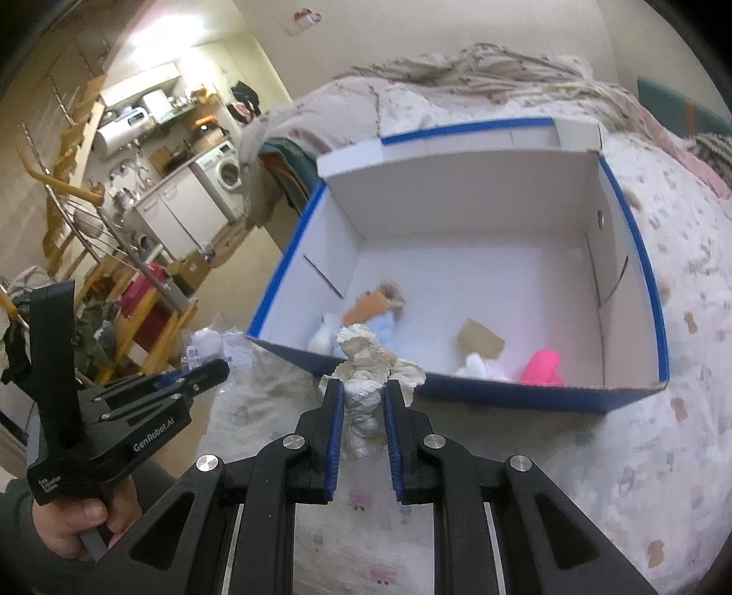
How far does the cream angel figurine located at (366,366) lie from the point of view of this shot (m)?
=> about 0.14 m
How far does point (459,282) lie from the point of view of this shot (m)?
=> about 0.32 m
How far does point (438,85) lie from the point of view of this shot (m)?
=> about 1.04 m
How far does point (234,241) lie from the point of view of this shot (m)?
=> about 2.24 m
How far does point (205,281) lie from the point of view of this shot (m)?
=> about 1.95 m
